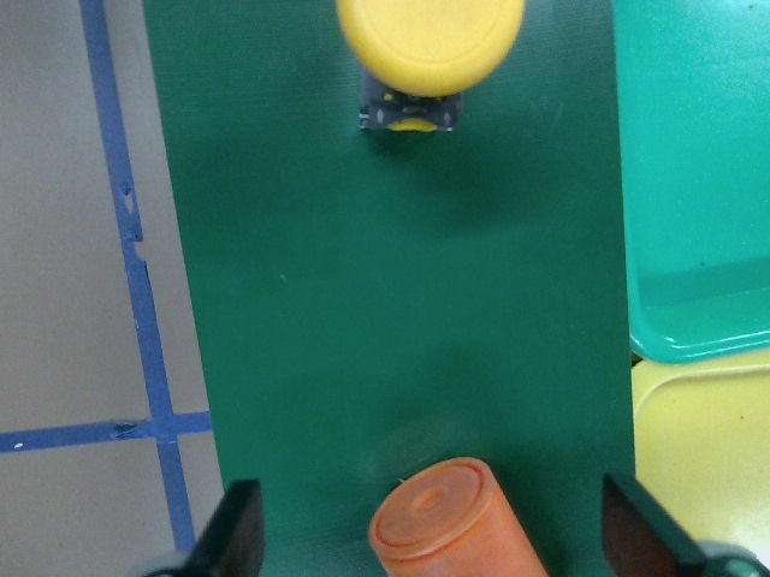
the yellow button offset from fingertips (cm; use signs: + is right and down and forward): -0.3, -11.5, -2.6
